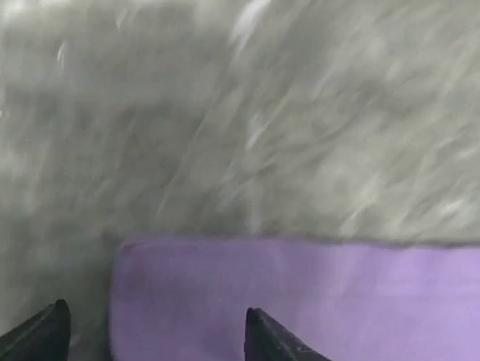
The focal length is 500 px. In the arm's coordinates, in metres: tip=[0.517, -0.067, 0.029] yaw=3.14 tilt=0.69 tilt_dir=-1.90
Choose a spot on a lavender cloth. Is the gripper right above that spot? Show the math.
Lavender cloth: at (469, 332)
Where the gripper would land: (147, 304)
Gap right in the image ≈ 0.127 m
Gap up in the image ≈ -0.021 m
Image right, in the arm's axes = (cos(yaw), sin(yaw)) = (cos(3.14), sin(3.14)) = (-1.000, 0.002)
Image up, in the arm's axes = (-sin(yaw), cos(yaw)) = (-0.002, -1.000)
Move = gap right × image right + gap up × image up = 0.127 × (-1.000, 0.002) + (-0.021) × (-0.002, -1.000) = (-0.127, 0.021) m
Target = tip + move = (0.517, -0.067) + (-0.127, 0.021) = (0.390, -0.046) m
Distance to move = √((-0.127)² + 0.021²) = 0.129 m
Lined up (within 0.02 m)? 0.129 ≥ 0.02, so no
